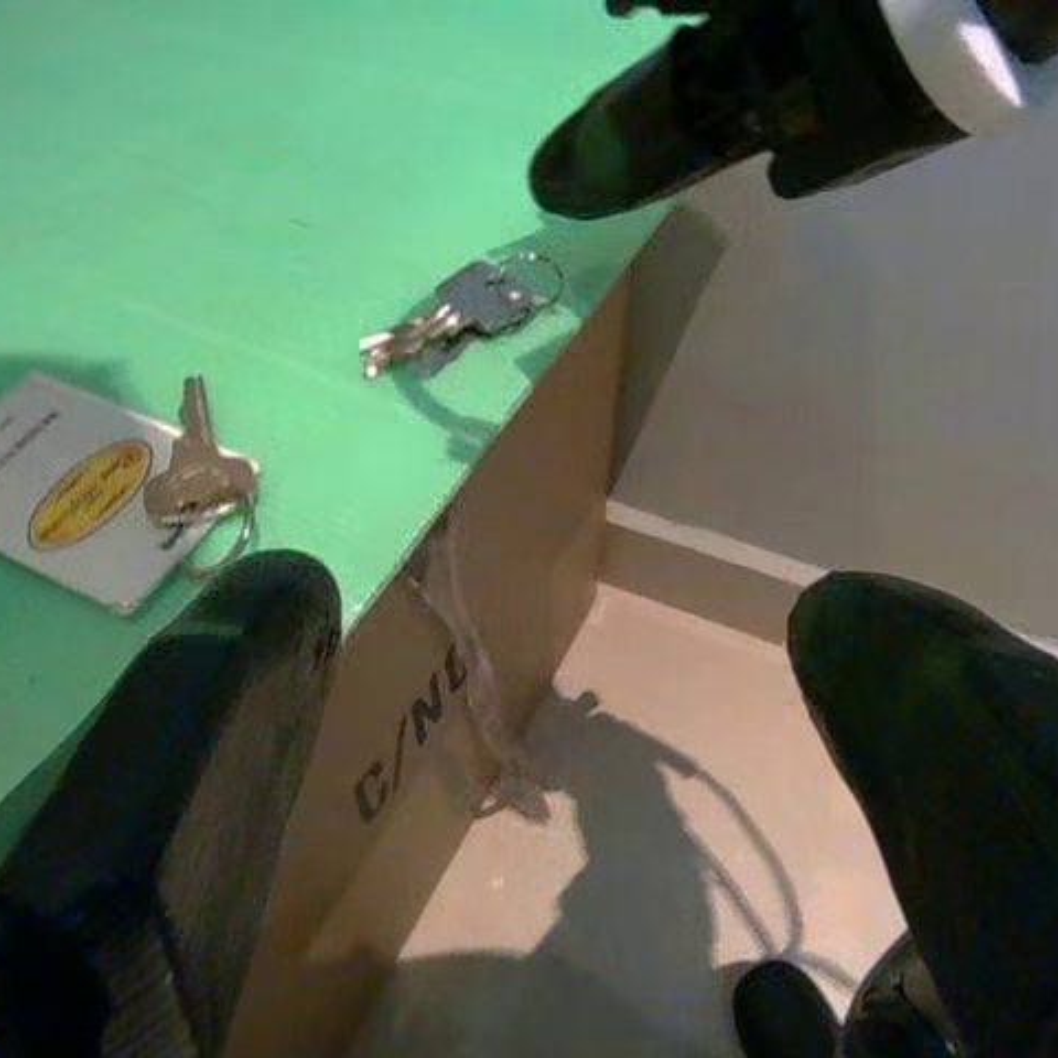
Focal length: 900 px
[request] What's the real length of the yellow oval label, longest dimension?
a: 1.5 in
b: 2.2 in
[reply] a
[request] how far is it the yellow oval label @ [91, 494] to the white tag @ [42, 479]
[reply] 0.6 in
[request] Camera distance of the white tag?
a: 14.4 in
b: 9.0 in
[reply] b
